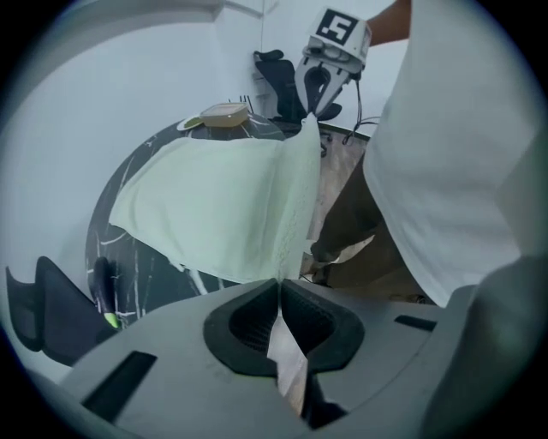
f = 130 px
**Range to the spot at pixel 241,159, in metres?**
0.254 m.

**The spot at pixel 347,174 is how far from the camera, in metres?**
1.174 m.

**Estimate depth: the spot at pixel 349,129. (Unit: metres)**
1.442 m.

